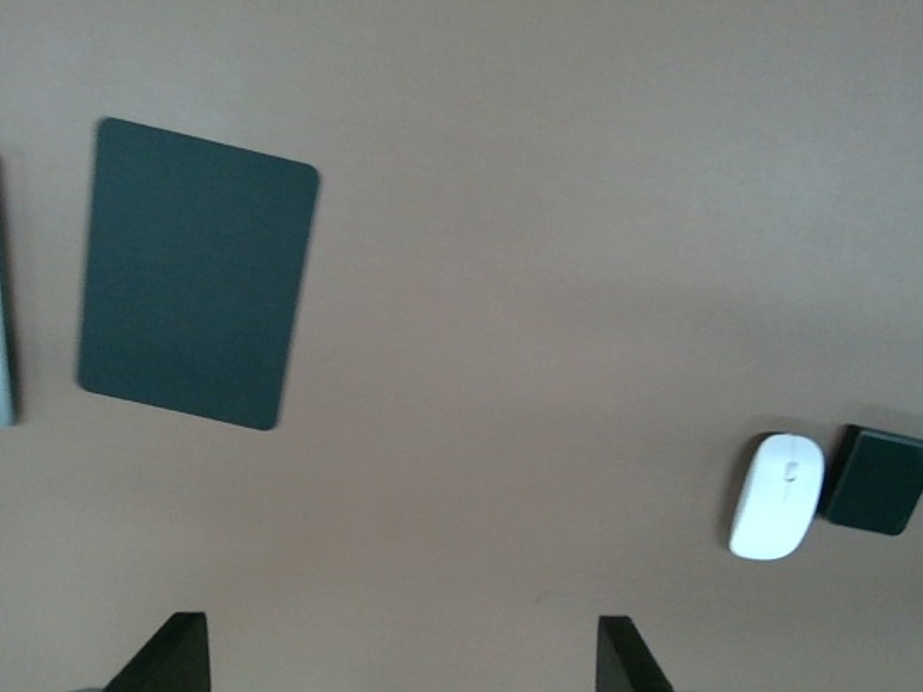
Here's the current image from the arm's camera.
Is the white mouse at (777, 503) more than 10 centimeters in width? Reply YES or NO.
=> NO.
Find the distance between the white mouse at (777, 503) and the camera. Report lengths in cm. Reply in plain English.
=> The white mouse at (777, 503) appears at a camera distance of 53.1 centimeters.
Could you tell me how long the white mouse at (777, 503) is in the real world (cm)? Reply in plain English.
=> The longest measurement of the white mouse at (777, 503) is around 10.8 centimeters.
